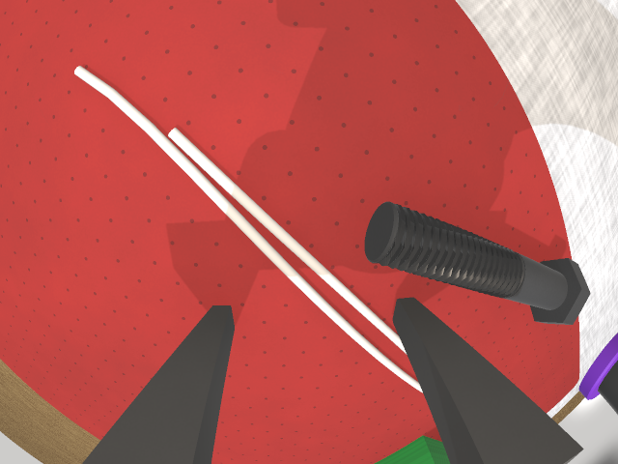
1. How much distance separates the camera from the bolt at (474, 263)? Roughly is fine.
Approximately 9 cm.
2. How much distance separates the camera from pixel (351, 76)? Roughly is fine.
Approximately 9 cm.
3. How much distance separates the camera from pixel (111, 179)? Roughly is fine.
Approximately 9 cm.
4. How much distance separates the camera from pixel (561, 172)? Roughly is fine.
Approximately 11 cm.
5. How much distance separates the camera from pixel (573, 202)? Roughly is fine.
Approximately 11 cm.
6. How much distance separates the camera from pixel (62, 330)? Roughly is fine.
Approximately 11 cm.
